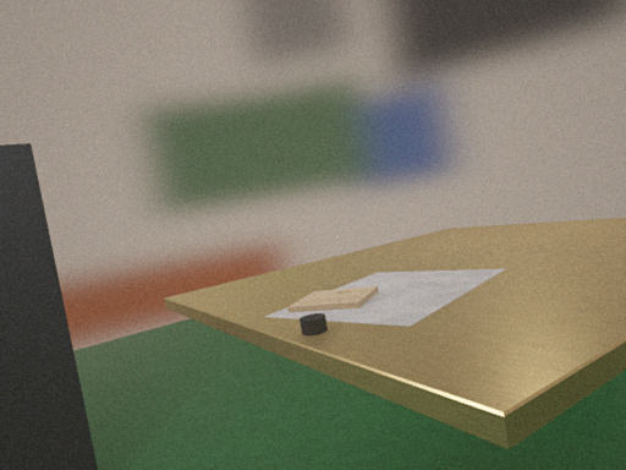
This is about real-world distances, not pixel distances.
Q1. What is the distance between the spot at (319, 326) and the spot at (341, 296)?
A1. 176mm

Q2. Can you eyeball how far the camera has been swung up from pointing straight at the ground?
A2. 86 deg

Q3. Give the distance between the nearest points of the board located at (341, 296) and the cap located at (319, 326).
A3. 95mm

